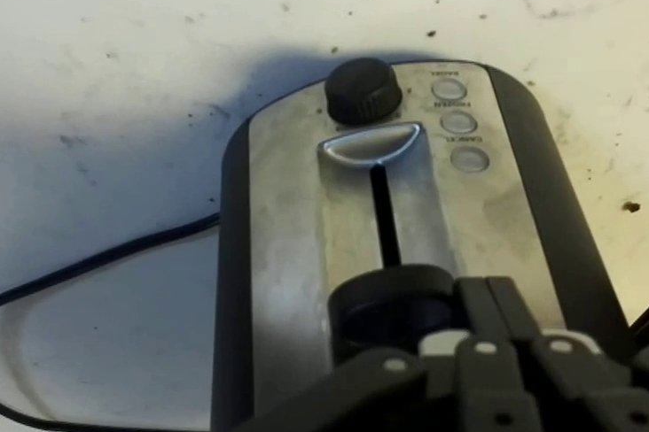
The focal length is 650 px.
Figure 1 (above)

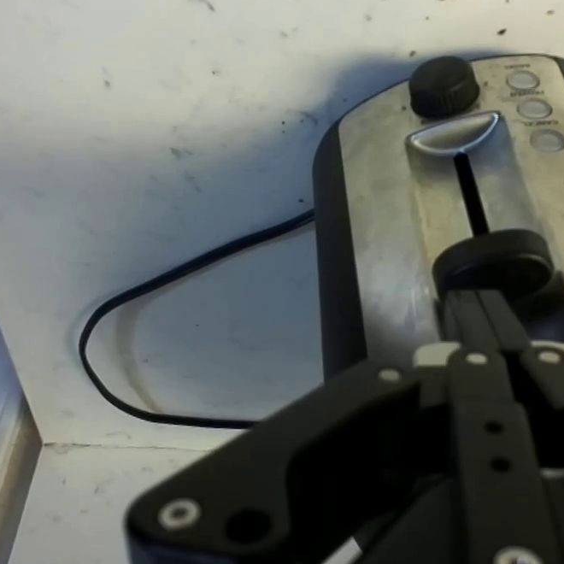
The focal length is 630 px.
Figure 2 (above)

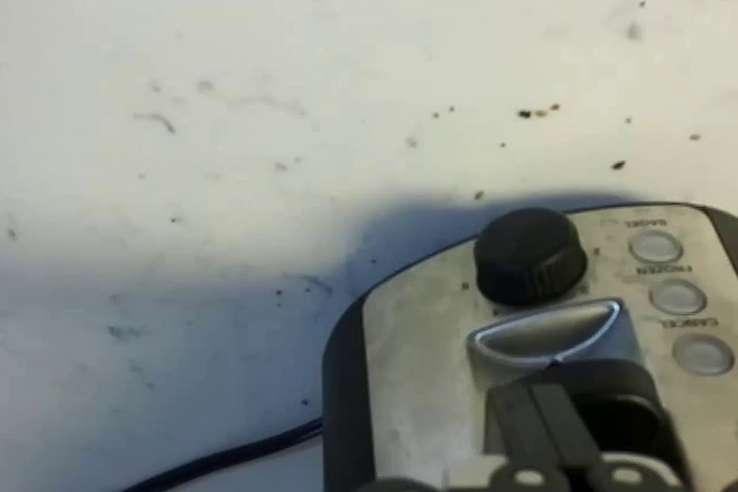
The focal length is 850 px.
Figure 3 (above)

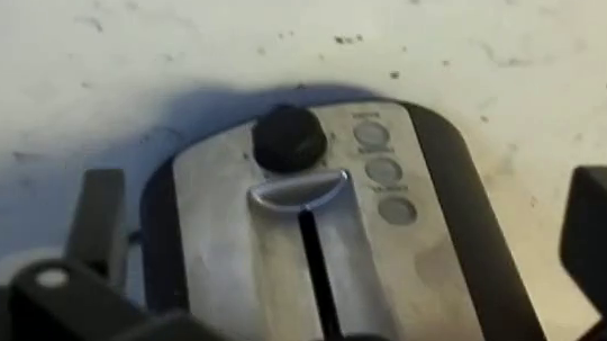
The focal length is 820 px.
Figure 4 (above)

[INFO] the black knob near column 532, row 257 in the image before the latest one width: 2.7 centimetres.
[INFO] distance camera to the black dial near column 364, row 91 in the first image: 23.5 centimetres.
